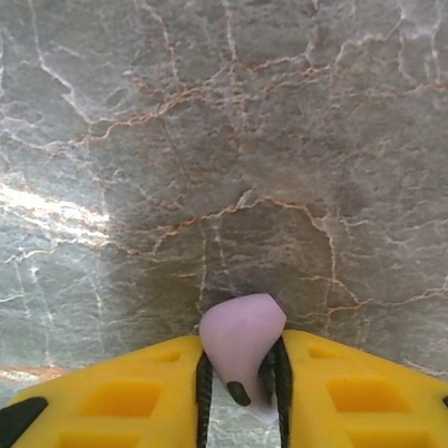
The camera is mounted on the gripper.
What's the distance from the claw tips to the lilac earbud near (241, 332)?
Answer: The fingertips are 1.2 cm from the lilac earbud near (241, 332).
